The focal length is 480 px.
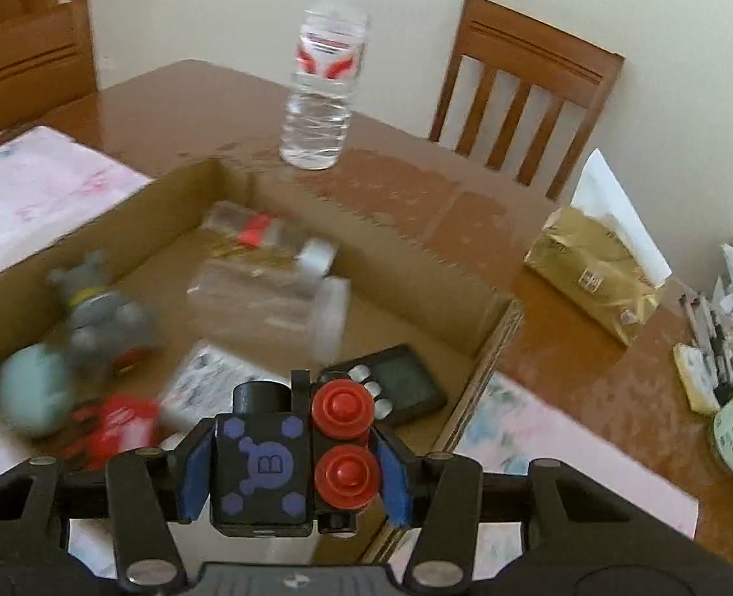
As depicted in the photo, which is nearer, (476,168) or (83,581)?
(83,581)

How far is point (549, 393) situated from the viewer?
13.69 inches

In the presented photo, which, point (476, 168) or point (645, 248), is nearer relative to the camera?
point (645, 248)

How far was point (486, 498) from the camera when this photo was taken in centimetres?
8.9

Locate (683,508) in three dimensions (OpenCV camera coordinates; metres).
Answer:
(0.257, 0.157, 0.294)

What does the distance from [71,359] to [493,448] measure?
0.882 ft

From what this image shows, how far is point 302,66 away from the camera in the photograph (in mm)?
409

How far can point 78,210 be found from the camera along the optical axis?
1.204ft

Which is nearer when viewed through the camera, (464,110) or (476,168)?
(476,168)

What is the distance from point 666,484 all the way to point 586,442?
0.086m

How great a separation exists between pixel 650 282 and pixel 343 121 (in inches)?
12.70

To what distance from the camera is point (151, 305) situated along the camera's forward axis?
11.97 inches

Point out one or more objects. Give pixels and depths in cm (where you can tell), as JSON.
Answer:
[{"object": "clear water bottle", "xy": [322, 69]}, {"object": "brown desk", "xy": [417, 200], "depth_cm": 48.7}, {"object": "gold packet", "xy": [592, 278], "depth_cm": 40.0}]

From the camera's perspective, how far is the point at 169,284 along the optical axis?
321mm

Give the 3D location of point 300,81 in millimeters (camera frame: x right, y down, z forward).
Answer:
(-56, -204, 420)

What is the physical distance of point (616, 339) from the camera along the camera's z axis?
411 mm

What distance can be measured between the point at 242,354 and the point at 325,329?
61mm

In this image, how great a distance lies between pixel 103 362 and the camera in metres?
0.239
